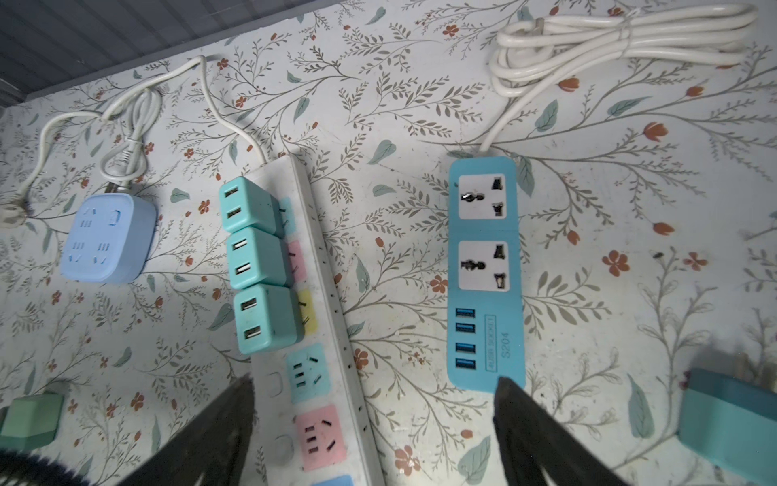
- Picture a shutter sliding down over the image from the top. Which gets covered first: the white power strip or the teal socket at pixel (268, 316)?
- the teal socket
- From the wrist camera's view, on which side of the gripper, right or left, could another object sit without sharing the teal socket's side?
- right
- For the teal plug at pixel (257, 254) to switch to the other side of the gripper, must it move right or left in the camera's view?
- right
